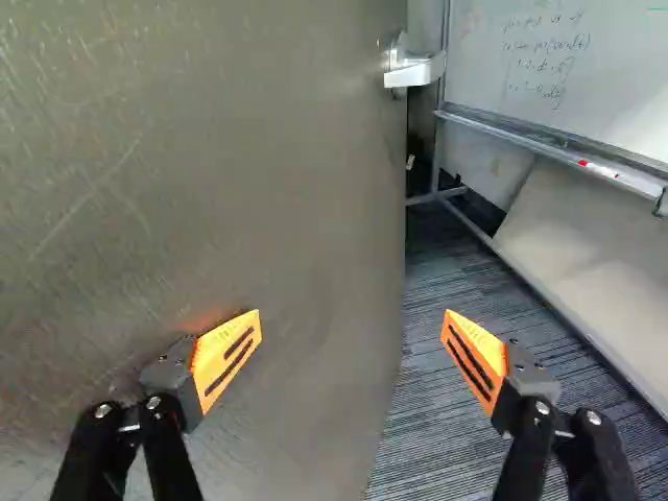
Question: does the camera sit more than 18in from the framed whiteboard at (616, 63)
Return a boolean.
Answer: True

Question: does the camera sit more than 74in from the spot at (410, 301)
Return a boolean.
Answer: False

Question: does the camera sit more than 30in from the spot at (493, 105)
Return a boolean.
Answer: True

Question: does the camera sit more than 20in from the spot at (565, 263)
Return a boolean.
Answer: True

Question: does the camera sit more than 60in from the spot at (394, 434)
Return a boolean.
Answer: False

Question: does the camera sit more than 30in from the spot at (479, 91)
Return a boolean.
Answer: True

